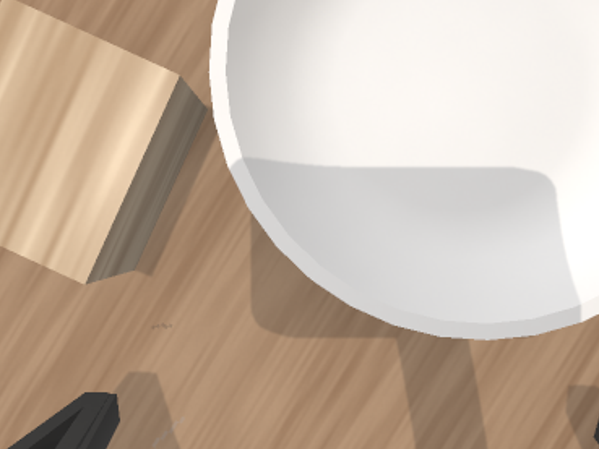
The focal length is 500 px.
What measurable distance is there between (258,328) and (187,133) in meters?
0.04

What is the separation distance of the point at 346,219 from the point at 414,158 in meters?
0.02

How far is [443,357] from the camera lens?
0.354ft

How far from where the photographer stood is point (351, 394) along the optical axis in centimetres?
10.8

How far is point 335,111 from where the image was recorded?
104 millimetres

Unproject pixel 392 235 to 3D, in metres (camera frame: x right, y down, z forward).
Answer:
(0.019, 0.002, 0.101)

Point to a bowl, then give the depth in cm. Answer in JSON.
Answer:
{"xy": [471, 109], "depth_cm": 10.4}

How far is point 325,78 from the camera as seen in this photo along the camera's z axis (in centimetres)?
10.3

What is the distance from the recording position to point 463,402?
108mm

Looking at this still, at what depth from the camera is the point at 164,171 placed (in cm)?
9.7

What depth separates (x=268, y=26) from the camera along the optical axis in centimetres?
9.7

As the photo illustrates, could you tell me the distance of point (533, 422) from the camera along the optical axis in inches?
4.25

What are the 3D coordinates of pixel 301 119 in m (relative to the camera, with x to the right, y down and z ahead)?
(0.000, -0.022, 0.102)

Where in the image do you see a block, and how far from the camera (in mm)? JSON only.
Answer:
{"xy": [60, 146], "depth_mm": 83}
